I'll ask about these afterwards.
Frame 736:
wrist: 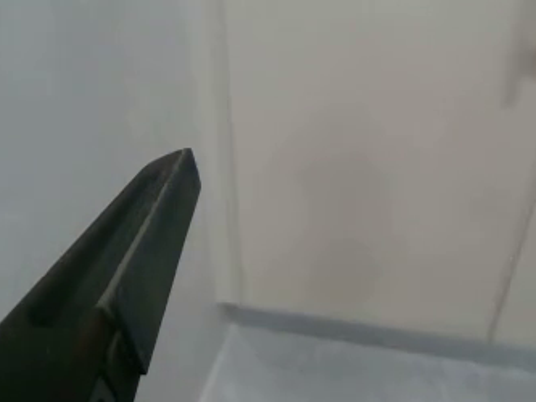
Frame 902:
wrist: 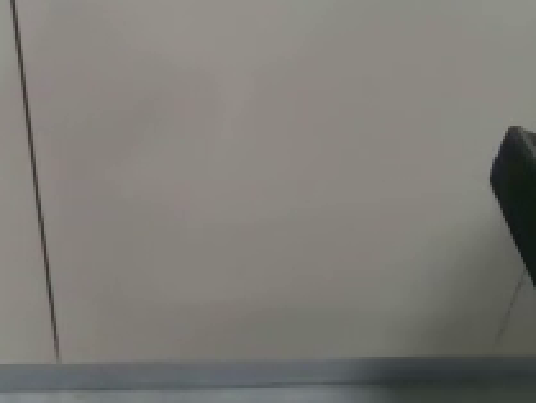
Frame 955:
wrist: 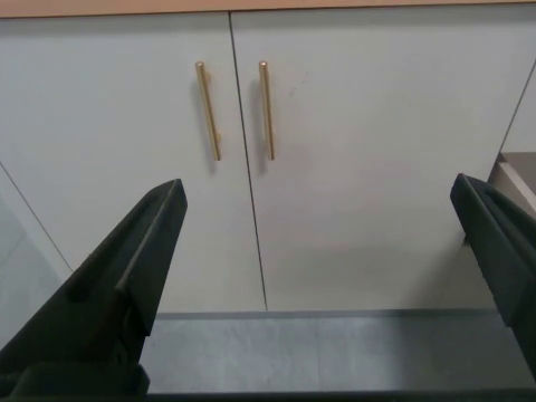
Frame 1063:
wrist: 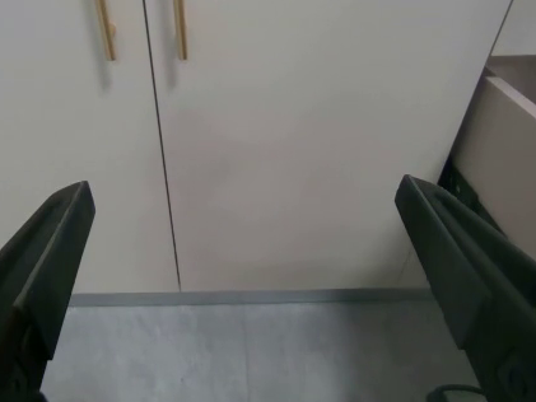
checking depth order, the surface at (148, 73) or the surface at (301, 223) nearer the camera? That would be the surface at (148, 73).
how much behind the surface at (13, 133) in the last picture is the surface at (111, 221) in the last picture by 113 mm
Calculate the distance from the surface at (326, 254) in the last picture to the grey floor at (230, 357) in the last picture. Just about 266 mm.
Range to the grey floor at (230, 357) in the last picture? 766 mm, roughly.
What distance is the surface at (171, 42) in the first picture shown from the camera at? Close to 553 mm.
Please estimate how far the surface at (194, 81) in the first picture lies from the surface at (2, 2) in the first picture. My estimate is 283 mm.
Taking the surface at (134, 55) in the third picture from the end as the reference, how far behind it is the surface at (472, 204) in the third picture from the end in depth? Just about 138 mm.
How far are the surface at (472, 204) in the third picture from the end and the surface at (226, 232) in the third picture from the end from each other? About 192 mm apart.
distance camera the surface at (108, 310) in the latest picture It's about 807 mm away.
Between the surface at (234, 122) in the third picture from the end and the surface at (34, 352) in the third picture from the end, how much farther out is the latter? The surface at (34, 352) in the third picture from the end is farther by 127 mm.
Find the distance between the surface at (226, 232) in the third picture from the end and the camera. 665 mm, roughly.
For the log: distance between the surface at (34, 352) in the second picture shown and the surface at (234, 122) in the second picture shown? That's roughly 293 mm.
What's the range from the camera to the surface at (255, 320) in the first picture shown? The camera is 935 mm from the surface at (255, 320) in the first picture shown.
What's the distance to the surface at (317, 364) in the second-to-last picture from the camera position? 854 mm or so.
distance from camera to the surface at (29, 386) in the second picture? That's 825 mm.
